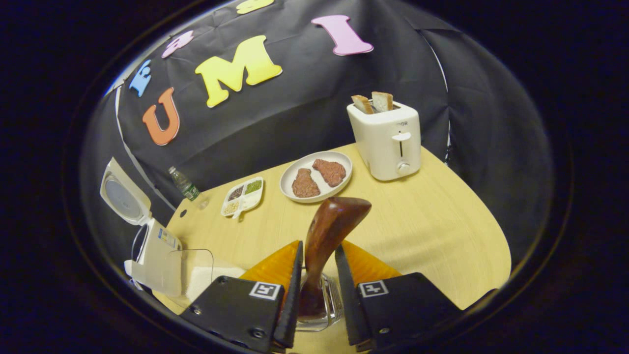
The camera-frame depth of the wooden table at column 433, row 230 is 8 inches.
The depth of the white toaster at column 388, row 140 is 10 inches.
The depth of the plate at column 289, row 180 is 18 inches.
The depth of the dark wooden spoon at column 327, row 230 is 4 inches.
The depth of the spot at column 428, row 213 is 9 inches.
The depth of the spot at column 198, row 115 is 20 inches.
